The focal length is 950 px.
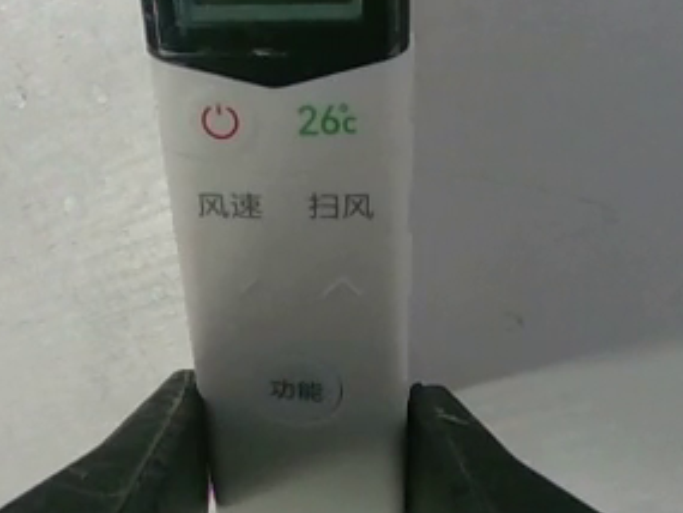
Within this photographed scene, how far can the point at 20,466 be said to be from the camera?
6.90 inches

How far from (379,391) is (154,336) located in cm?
4.8

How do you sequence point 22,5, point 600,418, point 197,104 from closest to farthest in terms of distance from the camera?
1. point 197,104
2. point 22,5
3. point 600,418

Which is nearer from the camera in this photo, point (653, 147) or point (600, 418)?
point (653, 147)

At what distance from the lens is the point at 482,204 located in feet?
0.45

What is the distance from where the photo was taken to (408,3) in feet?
0.33

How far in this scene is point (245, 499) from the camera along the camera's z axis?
0.14 meters

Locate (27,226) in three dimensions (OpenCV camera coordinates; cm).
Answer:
(-4.9, -0.5, 14.6)

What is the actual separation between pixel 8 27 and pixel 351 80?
0.182ft

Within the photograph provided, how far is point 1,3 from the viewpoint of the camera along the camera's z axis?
12.7 cm

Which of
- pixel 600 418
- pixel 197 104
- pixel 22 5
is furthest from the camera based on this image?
pixel 600 418

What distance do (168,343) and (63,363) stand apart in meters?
0.02

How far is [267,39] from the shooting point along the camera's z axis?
0.10m

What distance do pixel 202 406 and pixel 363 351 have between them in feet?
0.08

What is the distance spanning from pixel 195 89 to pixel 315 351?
0.04 meters

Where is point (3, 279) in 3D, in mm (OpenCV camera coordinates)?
(-55, 4, 152)

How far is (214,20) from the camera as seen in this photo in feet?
0.33

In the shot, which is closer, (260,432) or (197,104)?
(197,104)

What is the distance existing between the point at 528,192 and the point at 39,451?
0.332ft

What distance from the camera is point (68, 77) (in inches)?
5.21

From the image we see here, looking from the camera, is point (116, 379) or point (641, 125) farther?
point (116, 379)

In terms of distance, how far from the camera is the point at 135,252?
0.15 meters

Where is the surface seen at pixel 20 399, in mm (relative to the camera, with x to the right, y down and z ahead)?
(-57, 25, 166)
